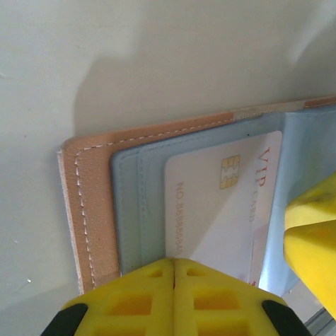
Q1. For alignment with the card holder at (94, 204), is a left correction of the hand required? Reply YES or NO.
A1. YES

